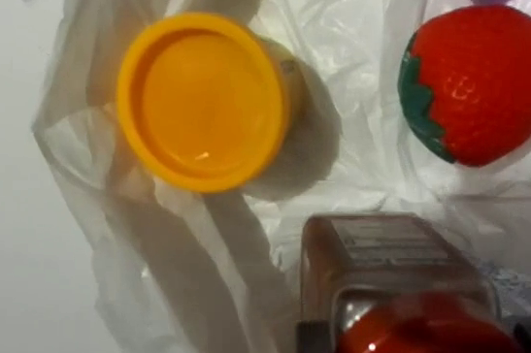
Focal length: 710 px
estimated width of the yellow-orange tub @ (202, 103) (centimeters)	5.2
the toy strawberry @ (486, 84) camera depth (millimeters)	198
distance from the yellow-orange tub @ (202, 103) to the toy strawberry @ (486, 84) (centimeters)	8.1
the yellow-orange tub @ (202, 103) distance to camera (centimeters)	20.7
